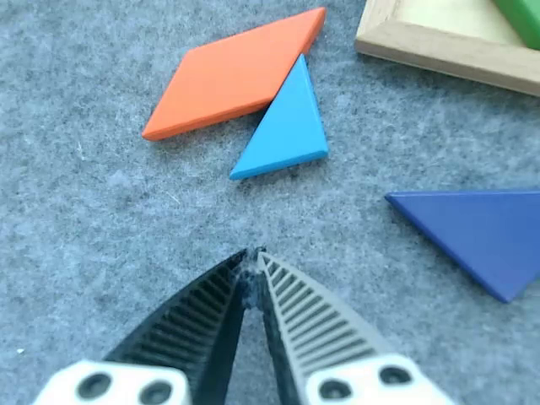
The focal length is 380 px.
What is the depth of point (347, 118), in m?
0.132
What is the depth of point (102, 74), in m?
0.147
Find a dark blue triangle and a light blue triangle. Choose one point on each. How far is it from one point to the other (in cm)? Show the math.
Dark blue triangle: pixel (481, 237), depth ≈ 11.4 cm
Light blue triangle: pixel (287, 126), depth ≈ 12.6 cm
Gap in the image plane ≈ 6.7 cm
Depth gap = 12.6 - 11.4 = 1.2 cm
Distance = √(gap in the image plane² + depth gap²) = √(6.7² + 1.2²) = 6.8 cm
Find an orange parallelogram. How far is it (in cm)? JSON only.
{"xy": [232, 76], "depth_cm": 13.0}
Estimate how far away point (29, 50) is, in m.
0.154
